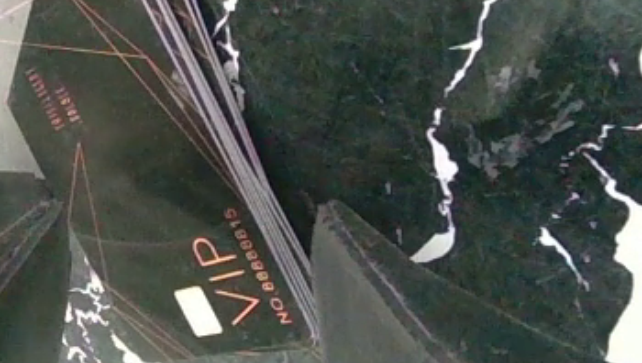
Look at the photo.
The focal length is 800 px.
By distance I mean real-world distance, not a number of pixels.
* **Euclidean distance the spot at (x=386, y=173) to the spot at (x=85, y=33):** 6 centimetres
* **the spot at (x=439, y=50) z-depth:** 13 centimetres
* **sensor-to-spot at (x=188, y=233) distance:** 16 centimetres
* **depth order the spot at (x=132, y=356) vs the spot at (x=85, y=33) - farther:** the spot at (x=132, y=356)
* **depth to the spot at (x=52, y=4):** 15 centimetres
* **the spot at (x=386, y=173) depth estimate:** 14 centimetres
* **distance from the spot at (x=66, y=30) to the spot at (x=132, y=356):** 9 centimetres
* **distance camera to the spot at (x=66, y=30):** 15 centimetres
